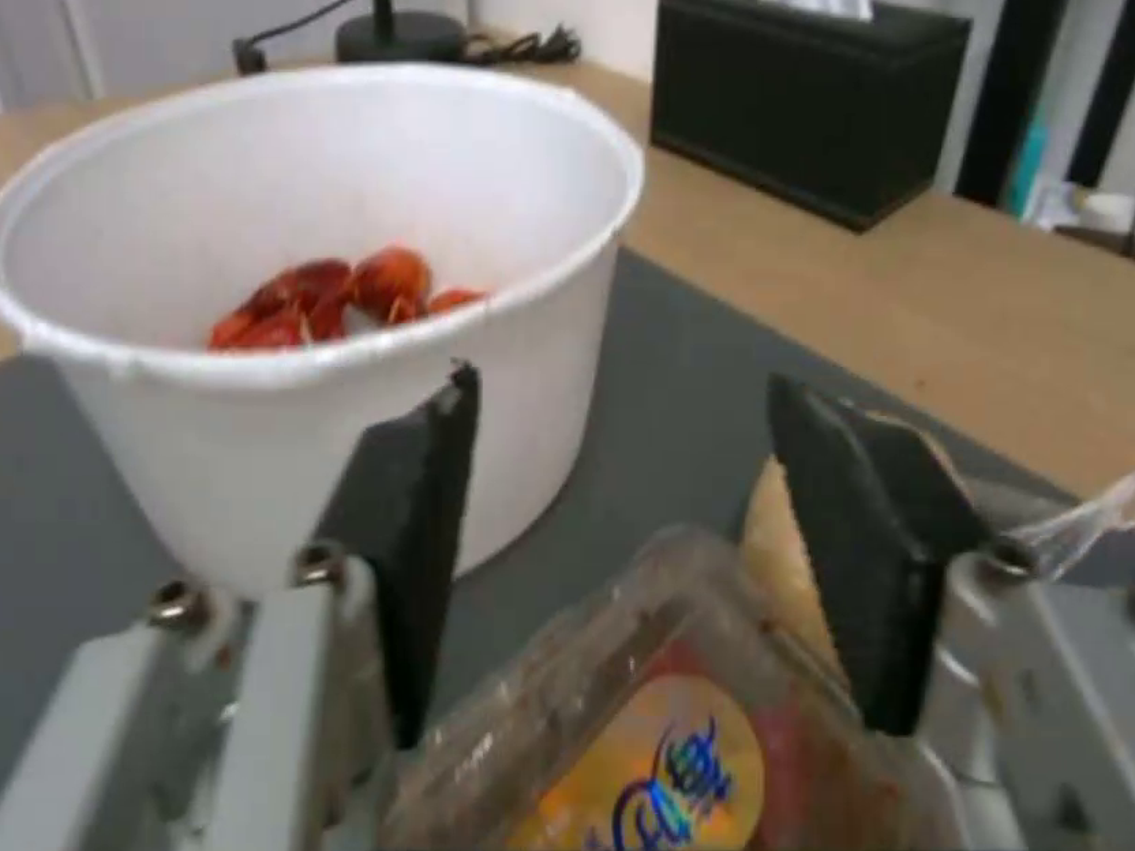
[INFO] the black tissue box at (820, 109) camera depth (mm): 494
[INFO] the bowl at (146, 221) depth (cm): 28.4
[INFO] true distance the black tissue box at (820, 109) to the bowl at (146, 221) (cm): 43.7
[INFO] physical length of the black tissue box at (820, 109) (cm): 23.8
